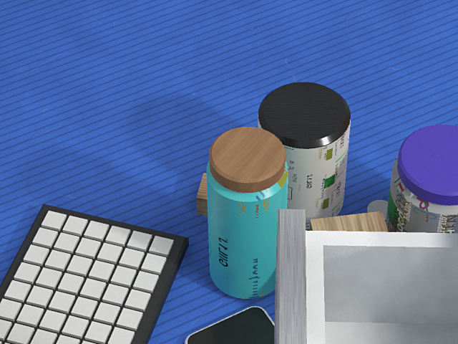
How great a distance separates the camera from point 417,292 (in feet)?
1.871

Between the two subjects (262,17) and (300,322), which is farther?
(262,17)

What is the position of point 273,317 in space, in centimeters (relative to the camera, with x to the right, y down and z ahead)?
(3.5, 11.6, 100.7)

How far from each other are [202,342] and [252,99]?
0.278 metres

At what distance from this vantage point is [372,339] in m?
0.583

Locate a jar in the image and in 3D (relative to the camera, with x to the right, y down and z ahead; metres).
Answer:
(245, 210), at (0.012, 0.028, 0.930)

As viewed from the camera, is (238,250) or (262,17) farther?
(262,17)

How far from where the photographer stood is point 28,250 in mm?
1033

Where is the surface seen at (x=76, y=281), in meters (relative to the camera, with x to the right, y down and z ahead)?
(-0.122, 0.087, 1.012)

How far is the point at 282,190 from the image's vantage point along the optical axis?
935 mm

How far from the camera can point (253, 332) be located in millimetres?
988

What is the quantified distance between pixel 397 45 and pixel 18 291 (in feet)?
1.472

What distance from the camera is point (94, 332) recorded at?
38.52 inches

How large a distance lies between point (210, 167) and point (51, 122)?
270 millimetres

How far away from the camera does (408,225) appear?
38.58 inches

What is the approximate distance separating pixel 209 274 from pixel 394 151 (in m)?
0.213

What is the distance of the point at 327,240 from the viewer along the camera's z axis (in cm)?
54.9

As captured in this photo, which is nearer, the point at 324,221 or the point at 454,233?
the point at 454,233
